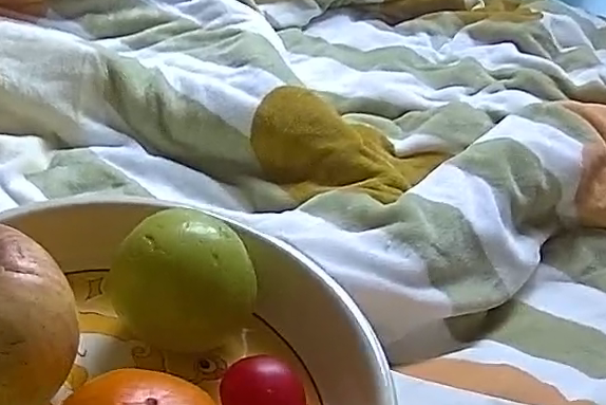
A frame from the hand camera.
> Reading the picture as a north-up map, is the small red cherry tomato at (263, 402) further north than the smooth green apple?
no
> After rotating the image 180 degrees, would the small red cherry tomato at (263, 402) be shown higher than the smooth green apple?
yes
